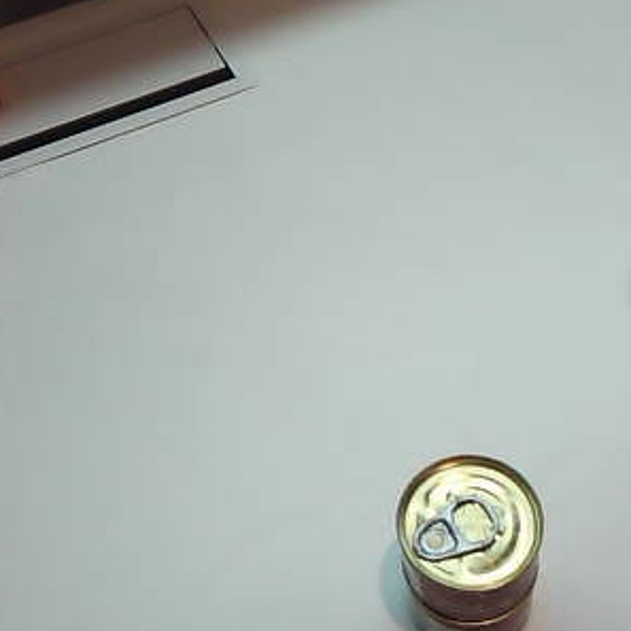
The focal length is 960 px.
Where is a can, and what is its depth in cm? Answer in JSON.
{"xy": [468, 523], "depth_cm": 35.9}
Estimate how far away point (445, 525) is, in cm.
35.8
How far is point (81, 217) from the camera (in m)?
0.573
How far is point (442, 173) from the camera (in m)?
0.575
